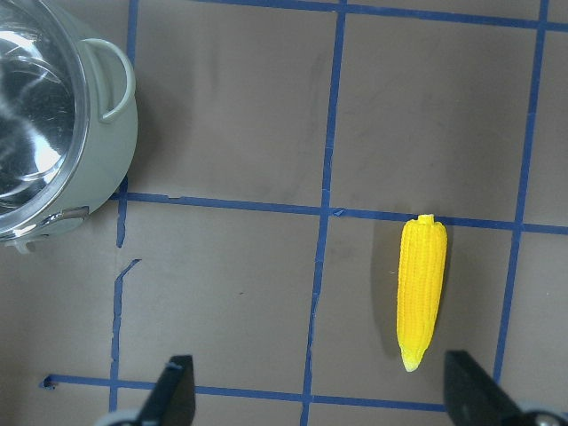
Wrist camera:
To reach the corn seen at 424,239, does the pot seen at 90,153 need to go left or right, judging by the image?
right
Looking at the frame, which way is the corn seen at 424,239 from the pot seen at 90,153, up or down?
down
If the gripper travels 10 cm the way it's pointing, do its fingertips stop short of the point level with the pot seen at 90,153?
yes
